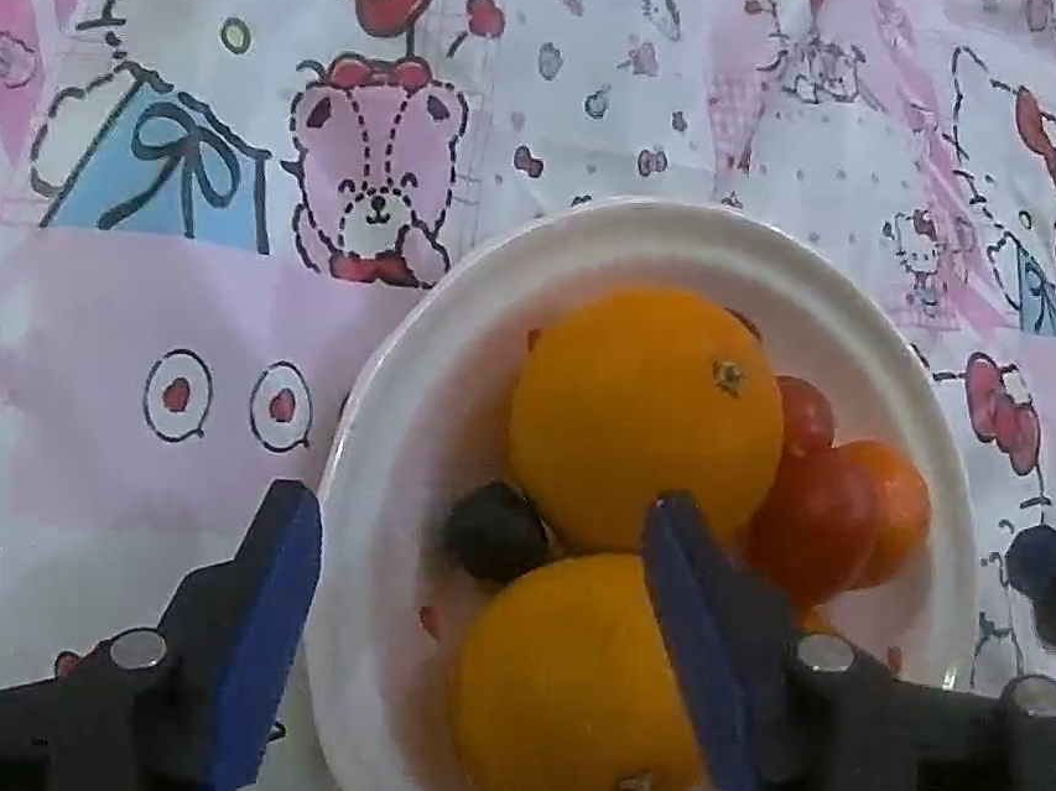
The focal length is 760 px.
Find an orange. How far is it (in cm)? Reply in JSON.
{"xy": [643, 396], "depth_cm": 14.7}
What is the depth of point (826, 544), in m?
0.155
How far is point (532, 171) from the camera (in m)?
0.196
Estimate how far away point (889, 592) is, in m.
0.200
